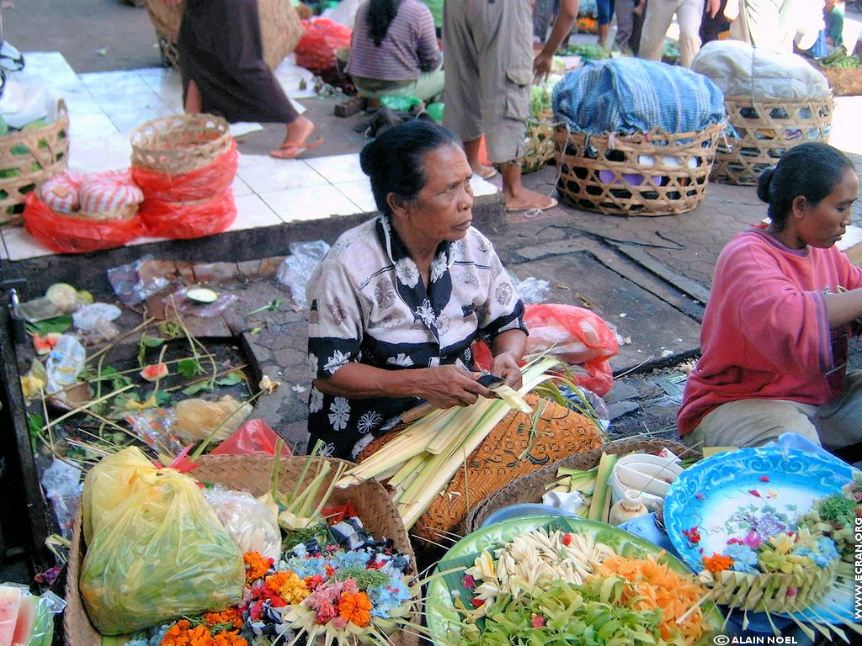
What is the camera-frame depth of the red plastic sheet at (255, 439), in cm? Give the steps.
Edge pixels: (210, 452), (291, 453)
Physical span parallel to the image plane ≈ 30.1 cm
Span in the image = √((291 - 210)² + (453 - 452)²) = 81 px
Focal length ≈ 770 px
Depth = focal length · physical span / span in the image = 770 · 30.1 / 81 = 286.1 cm
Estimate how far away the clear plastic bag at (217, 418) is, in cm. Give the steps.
Edge pixels: (174, 420), (251, 412)
Physical span parallel to the image plane ≈ 33.0 cm
Span in the image = √((251 - 174)² + (420 - 412)²) = 77 px
Depth = focal length · physical span / span in the image = 770 · 33.0 / 77 = 330.0 cm
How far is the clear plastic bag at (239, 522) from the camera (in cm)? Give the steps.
Edge pixels: (220, 486), (274, 561)
Physical span parallel to the image plane ≈ 23.9 cm
Span in the image = √((274 - 220)² + (561 - 486)²) = 92 px
Depth = focal length · physical span / span in the image = 770 · 23.9 / 92 = 200.0 cm
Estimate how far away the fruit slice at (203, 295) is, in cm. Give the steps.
Edge pixels: (184, 293), (217, 297)
Physical span parallel to the image plane ≈ 18.2 cm
Span in the image = √((217 - 184)² + (297 - 293)²) = 33 px
Depth = focal length · physical span / span in the image = 770 · 18.2 / 33 = 424.7 cm
